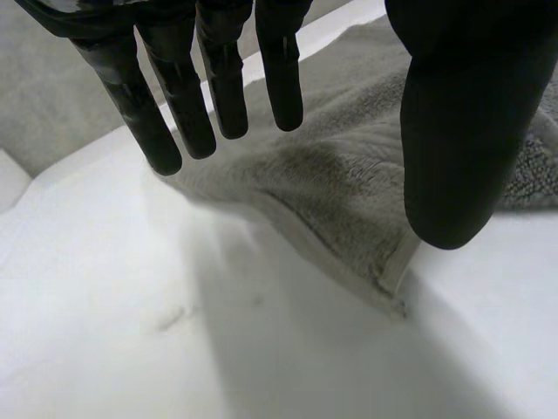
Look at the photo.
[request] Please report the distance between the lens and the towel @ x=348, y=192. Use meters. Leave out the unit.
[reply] 0.207
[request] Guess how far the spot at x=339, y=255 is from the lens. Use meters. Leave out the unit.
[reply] 0.177
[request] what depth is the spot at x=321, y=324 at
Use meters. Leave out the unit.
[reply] 0.151
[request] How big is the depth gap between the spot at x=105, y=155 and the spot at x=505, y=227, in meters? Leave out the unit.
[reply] 0.370
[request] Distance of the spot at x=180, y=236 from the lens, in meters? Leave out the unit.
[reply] 0.253
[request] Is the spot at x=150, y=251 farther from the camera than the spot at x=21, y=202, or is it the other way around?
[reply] spot at x=21, y=202
